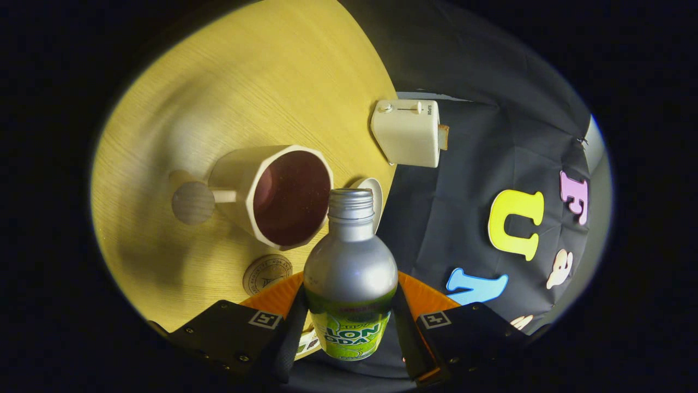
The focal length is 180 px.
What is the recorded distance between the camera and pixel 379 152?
18.34 inches

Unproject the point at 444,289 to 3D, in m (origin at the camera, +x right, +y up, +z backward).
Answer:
(0.329, -0.354, -0.515)

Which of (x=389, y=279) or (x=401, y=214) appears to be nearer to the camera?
(x=389, y=279)

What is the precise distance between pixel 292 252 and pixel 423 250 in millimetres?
475

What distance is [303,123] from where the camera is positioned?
0.234 metres

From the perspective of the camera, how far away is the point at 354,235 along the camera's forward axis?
101mm

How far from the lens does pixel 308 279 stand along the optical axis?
0.102 m

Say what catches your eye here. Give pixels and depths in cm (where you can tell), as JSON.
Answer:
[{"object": "coaster", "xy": [266, 274], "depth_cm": 22.0}, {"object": "table", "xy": [229, 82]}, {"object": "cup", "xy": [272, 191], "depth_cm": 16.8}, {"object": "bottle", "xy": [350, 273], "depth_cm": 9.2}]

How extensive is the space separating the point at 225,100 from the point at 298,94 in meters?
0.116

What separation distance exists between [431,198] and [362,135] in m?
0.379

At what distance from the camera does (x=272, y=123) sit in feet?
0.627

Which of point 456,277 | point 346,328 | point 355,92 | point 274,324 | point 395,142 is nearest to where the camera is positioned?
point 274,324

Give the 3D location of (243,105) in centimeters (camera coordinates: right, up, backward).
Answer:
(-12.6, 12.9, -14.7)

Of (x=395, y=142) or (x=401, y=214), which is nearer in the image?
(x=395, y=142)

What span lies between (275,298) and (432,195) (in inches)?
24.54

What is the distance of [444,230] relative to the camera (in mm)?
566

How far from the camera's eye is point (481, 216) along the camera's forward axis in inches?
20.66

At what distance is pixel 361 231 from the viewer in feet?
0.333
